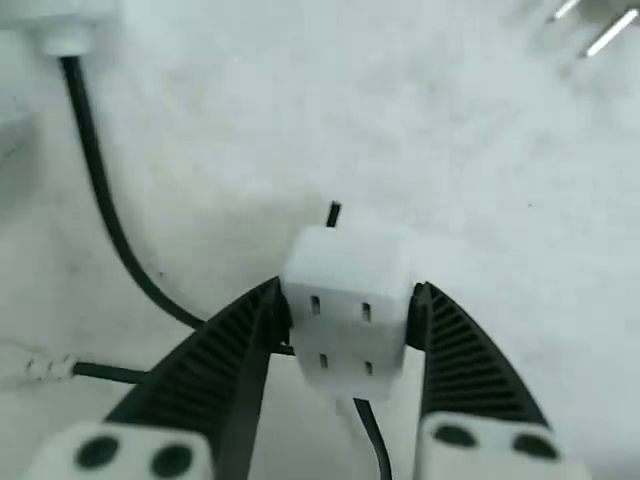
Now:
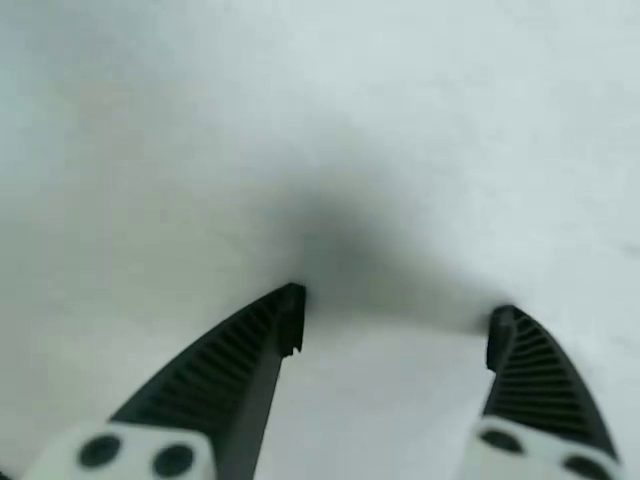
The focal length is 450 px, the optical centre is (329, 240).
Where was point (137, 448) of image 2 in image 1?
on the gripper
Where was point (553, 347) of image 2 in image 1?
on the gripper
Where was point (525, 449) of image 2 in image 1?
on the gripper
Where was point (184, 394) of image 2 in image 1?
on the gripper
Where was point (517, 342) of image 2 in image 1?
on the gripper
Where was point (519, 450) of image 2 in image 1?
on the gripper
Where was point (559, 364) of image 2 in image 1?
on the gripper
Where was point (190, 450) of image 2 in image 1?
on the gripper
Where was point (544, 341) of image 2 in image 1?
on the gripper
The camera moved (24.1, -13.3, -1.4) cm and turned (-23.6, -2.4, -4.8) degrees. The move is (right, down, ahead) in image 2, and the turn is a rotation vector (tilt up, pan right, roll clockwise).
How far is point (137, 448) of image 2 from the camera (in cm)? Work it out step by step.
In image 1: it moves with the camera, so can't triangulate
Depth ≈ 7.2 cm
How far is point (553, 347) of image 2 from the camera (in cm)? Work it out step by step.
In image 1: it moves with the camera, so can't triangulate
Depth ≈ 10.1 cm
